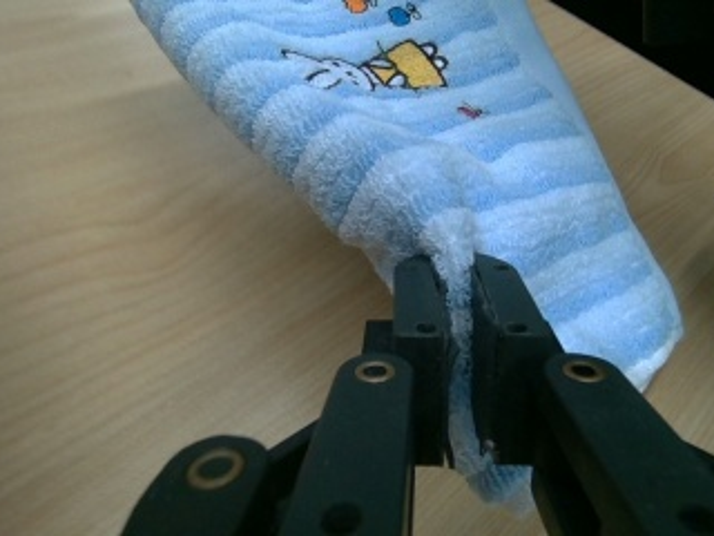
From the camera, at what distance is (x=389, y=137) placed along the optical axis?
11.8 centimetres

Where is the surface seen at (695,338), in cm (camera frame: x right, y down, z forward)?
(14.4, 3.0, 19.2)

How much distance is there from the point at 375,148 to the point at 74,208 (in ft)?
0.48

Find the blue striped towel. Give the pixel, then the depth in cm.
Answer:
(454,168), 12.1 cm

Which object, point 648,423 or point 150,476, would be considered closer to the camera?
point 648,423

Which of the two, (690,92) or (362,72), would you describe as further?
(690,92)

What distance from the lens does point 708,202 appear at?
0.25 meters

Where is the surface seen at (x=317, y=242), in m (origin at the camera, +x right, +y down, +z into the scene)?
(-0.015, -0.011, 0.202)

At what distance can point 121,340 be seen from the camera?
0.555 feet

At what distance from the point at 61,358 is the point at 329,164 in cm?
11.6

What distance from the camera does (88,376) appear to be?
0.16 meters

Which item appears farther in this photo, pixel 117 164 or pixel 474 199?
pixel 117 164

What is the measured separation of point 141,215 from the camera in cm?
20.2

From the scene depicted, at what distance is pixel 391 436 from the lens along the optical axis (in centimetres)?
5.8

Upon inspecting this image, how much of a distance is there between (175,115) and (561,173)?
0.606ft

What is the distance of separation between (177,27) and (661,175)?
24.9 centimetres

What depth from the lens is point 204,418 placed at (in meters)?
0.16

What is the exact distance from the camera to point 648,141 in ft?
0.89
